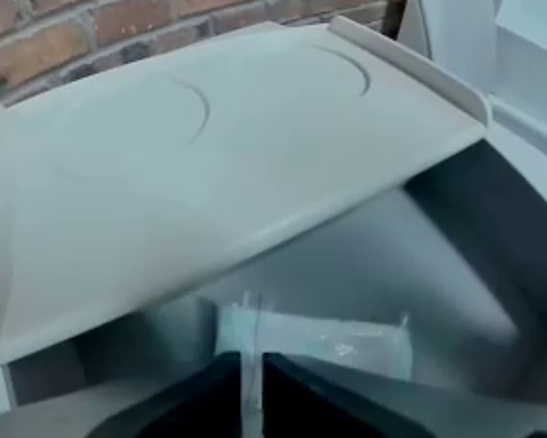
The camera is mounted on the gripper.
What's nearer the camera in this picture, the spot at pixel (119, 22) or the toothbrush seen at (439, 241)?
can't see any toothbrush

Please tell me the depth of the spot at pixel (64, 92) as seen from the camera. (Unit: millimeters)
137 millimeters

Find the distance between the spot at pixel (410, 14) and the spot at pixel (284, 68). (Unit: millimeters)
890 millimeters

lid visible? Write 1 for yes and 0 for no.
1

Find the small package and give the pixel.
(336, 344)

